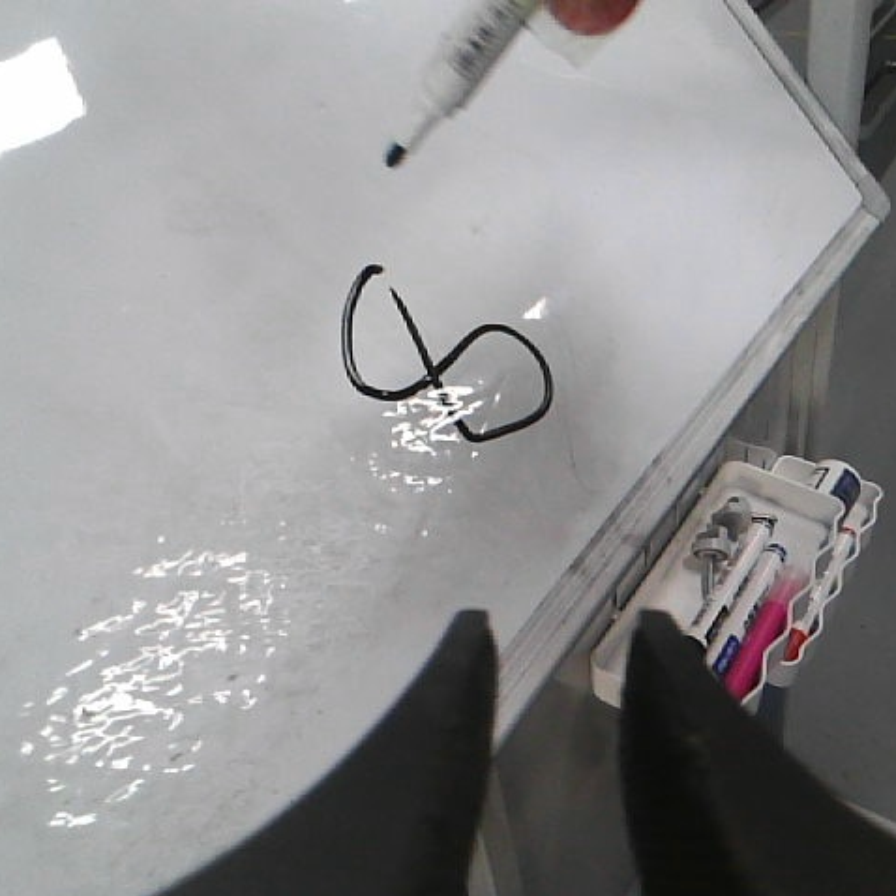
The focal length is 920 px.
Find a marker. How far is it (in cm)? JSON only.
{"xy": [488, 27], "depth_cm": 23.9}
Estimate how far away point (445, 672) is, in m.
0.092
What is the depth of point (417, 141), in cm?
39.7
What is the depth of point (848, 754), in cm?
126.9
